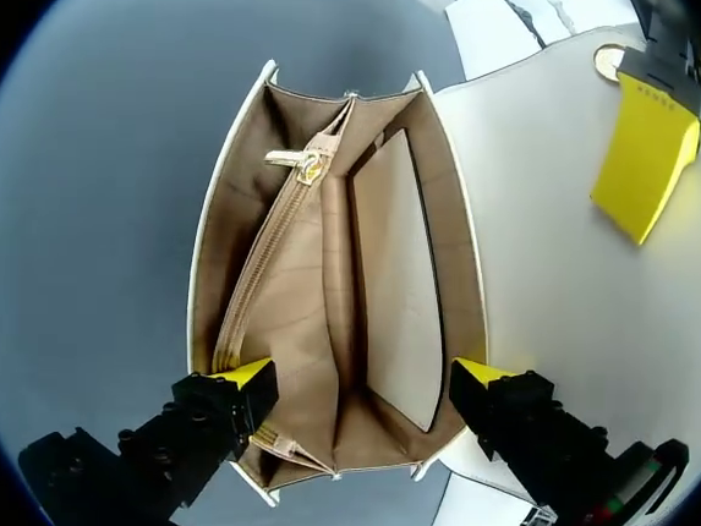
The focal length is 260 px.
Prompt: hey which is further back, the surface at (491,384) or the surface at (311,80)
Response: The surface at (311,80)

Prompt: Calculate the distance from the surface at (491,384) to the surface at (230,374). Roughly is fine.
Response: 94 millimetres

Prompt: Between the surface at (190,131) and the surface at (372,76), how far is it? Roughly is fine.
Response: 197 millimetres

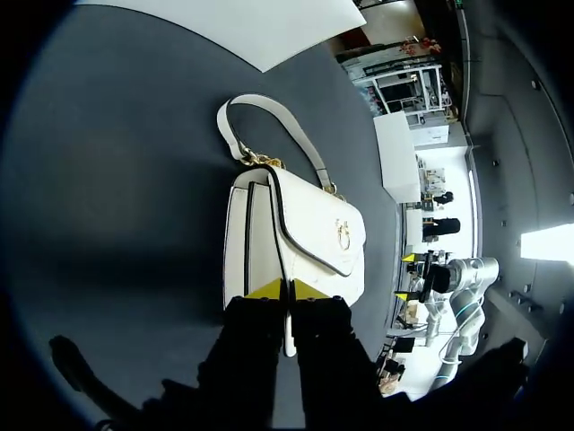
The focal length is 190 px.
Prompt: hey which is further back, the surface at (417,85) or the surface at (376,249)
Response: The surface at (417,85)

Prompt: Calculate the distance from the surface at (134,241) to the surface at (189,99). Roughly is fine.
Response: 129 millimetres

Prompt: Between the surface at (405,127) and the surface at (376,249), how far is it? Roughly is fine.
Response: 492 millimetres

